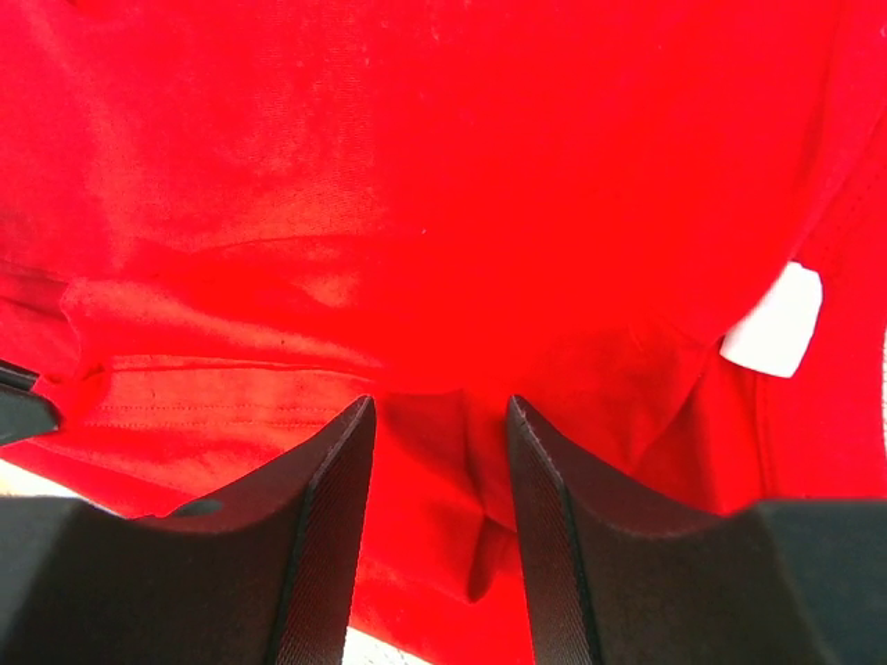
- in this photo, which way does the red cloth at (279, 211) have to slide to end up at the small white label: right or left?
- right
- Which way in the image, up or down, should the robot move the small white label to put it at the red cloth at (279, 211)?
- up
